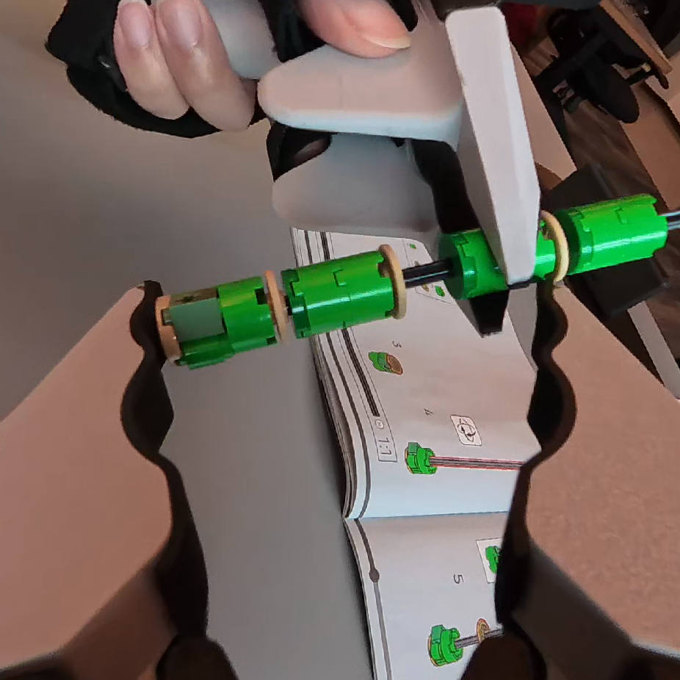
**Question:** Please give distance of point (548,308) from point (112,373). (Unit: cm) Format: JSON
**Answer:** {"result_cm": 8.3}

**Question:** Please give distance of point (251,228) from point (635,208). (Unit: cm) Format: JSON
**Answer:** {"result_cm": 18.2}

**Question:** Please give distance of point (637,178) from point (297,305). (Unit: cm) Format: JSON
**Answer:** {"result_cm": 496.6}

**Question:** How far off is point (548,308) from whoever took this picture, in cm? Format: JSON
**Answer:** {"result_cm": 11.8}

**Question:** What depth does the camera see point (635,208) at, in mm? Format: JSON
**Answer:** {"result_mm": 136}

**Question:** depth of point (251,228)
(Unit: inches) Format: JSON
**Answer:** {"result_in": 11.0}

